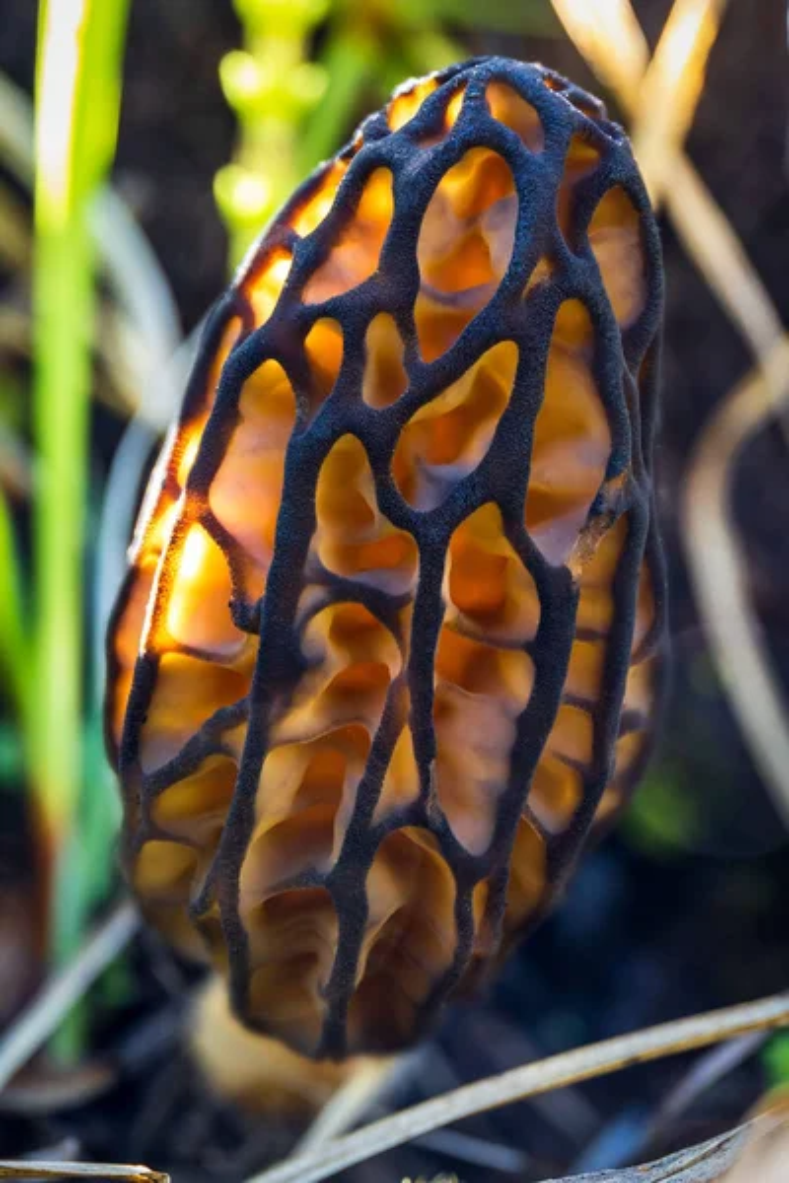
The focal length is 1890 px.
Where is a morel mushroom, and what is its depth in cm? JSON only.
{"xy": [401, 562], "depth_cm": 10.0}
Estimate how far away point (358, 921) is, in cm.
10.5
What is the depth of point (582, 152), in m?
0.097
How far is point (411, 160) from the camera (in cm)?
9.4
